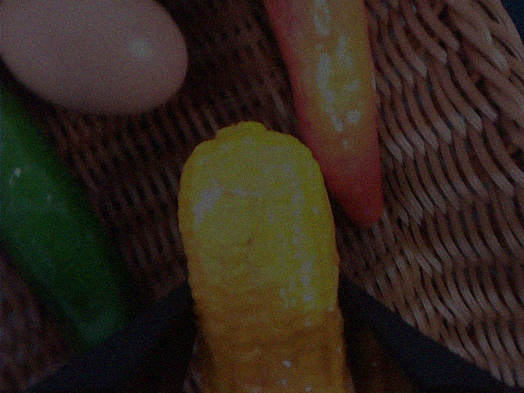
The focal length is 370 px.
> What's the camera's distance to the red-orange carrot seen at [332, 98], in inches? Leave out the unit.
4.6
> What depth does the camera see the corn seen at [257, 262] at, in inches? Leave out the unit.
3.5
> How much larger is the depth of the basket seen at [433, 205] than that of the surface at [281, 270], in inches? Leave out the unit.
1.6
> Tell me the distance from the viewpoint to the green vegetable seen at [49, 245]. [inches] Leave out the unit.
4.8
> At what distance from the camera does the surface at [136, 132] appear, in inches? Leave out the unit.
5.8
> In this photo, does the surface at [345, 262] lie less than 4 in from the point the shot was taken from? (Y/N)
N
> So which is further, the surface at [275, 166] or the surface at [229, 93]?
surface at [229, 93]
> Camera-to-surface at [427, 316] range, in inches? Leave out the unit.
5.8
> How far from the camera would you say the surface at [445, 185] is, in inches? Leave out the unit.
4.8
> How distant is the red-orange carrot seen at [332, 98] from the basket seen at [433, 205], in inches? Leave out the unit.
2.1
